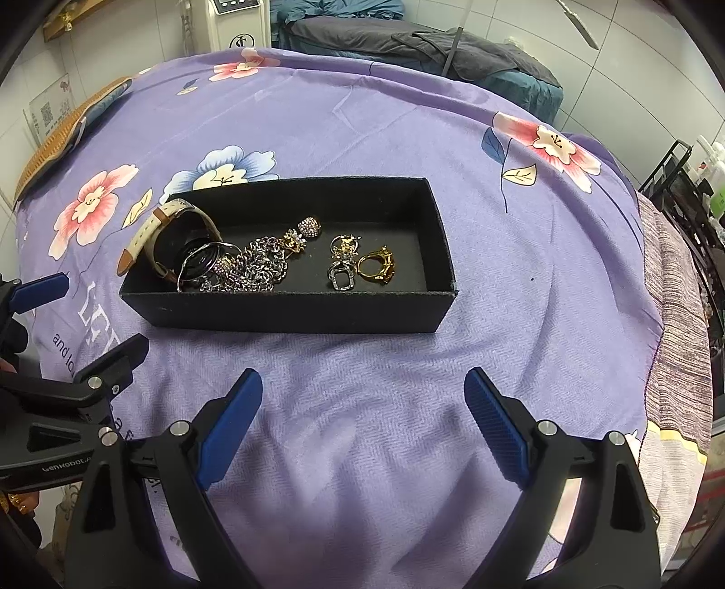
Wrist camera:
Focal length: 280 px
Prompt: Between the purple cotton sheet near (363,475) and the small charm near (384,254), what's the distance?
Response: That's roughly 5.3 inches.

Prompt: Width across the small charm near (384,254), please.
Response: My estimate is 0.9 inches.

Prompt: what is distance of the black jewelry box near (393,213) to the camera
Response: Its depth is about 7.8 inches.

Prompt: From the camera's point of view, which is nearer: the small charm near (384,254) or the purple cotton sheet near (363,475)?
Response: Pretty sure it's the purple cotton sheet.

